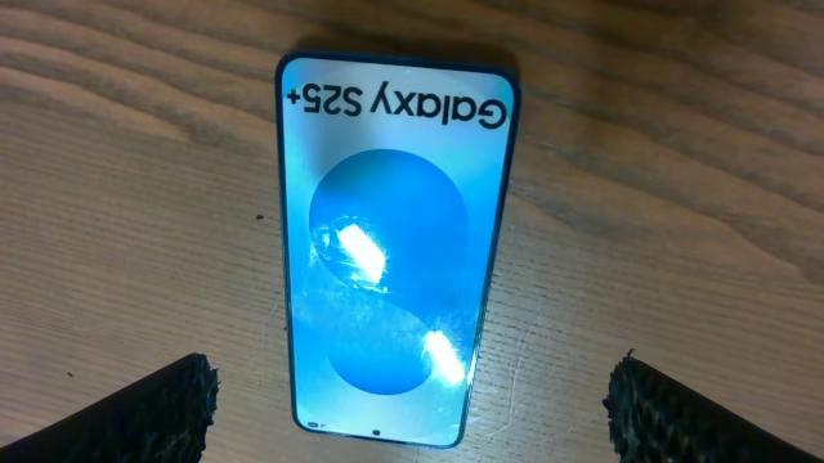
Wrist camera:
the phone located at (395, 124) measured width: 7 cm
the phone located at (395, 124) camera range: 13 cm
